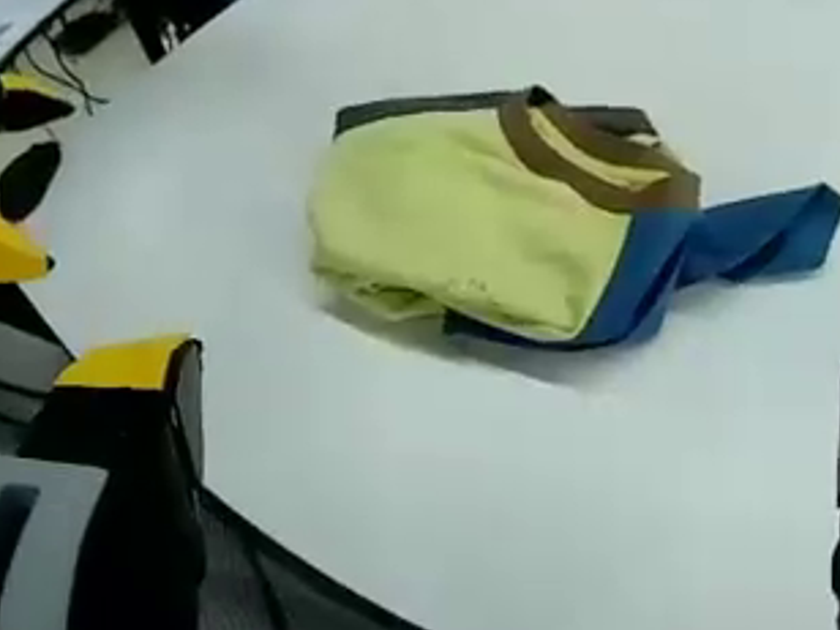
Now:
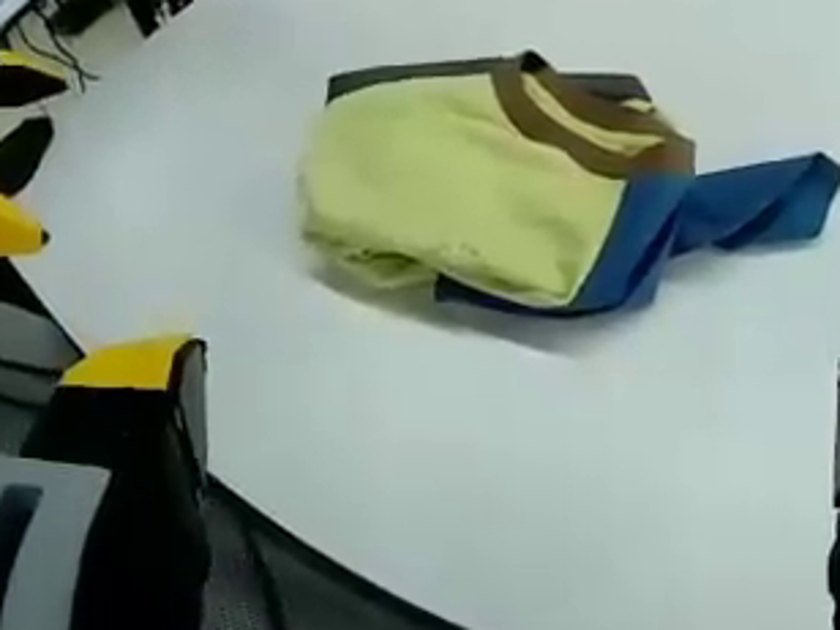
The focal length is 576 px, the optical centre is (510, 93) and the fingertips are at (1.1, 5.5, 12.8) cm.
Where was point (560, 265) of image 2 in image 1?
[567, 300]
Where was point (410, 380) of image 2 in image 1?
[418, 410]
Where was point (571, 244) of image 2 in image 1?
[578, 278]
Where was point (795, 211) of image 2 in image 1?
[797, 243]
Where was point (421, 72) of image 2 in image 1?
[429, 106]
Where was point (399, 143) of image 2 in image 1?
[407, 177]
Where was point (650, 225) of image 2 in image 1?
[656, 258]
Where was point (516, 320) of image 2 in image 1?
[523, 352]
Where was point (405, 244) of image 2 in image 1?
[413, 278]
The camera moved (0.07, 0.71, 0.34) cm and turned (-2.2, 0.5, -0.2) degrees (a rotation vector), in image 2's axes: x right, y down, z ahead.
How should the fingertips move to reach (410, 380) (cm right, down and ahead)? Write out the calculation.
Match in image 1: (418, 410)
Lens distortion: too large to triangulate
Depth by eye ≈ 25.0 cm
Right of the camera ≈ -4.8 cm
Down from the camera ≈ 13.8 cm
From the fingertips = (right, down, depth) - fingertips = (-4.8, 13.8, 25.0) - (1.1, 5.5, 12.8) = (-5.9, 8.3, 12.2) cm
Would closing now pinch that exact spot? no
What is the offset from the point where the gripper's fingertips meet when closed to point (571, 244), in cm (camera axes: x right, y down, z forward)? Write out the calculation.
Match in image 1: (578, 278)
Lens distortion: too large to triangulate
Depth by eye ≈ 25.9 cm
Right of the camera = (x - centre x) · depth / focal length = (571 - 510) · 25.9 / 576 = 2.7 cm
Down from the camera = (y - centre y) · depth / focal length = (244 - 93) · 25.9 / 576 = 6.8 cm
From the fingertips = (right, down, depth) - fingertips = (2.7, 6.8, 25.9) - (1.1, 5.5, 12.8) = (1.6, 1.3, 13.1) cm
Would closing now pinch that exact spot? no
